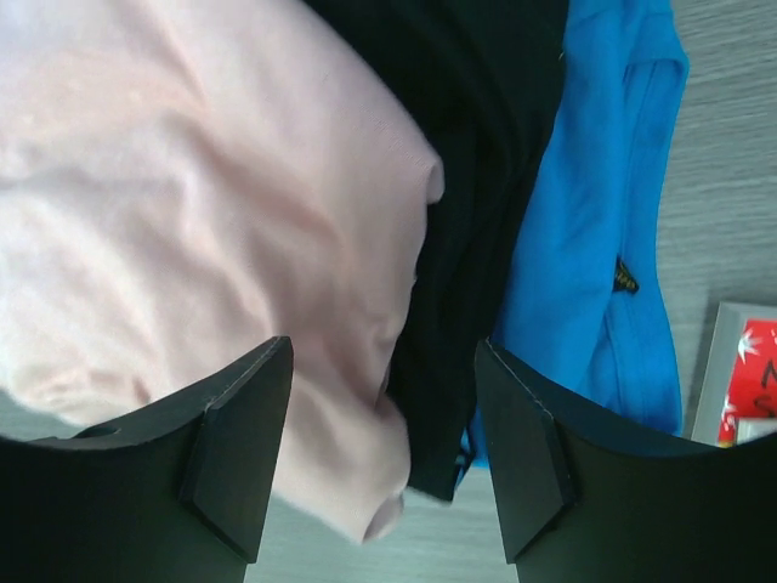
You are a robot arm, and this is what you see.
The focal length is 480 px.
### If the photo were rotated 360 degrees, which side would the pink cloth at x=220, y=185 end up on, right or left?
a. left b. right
a. left

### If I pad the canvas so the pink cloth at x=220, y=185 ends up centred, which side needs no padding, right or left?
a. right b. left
a. right

